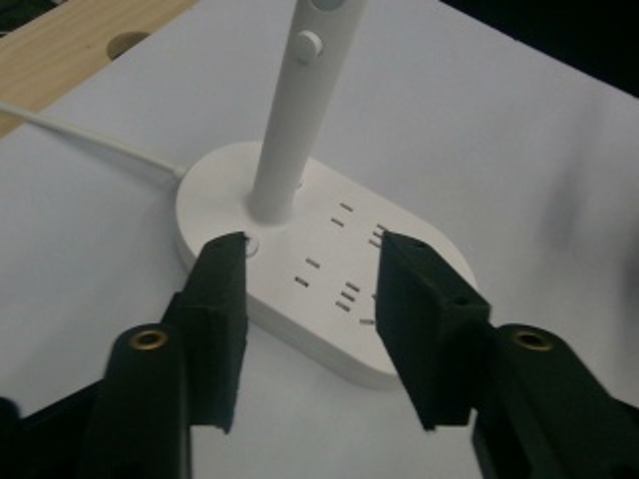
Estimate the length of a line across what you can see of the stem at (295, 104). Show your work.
Actual size: about 2.1 cm
Edge pixels: (274, 96), (325, 115)
Size in the image = sqrt((325 - 274)^2 + (115 - 96)^2) = 54 px
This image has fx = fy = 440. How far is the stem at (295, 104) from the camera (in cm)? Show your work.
Distance = focal length * actual size / size in the image = 440 * 2.1 / 54 = 17.1 cm
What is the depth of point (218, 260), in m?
0.092
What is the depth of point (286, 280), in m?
0.221
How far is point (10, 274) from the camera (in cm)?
22.8
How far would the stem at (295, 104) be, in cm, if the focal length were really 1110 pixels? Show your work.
Distance = focal length * actual size / size in the image = 1110 * 2.1 / 54 = 43.2 cm
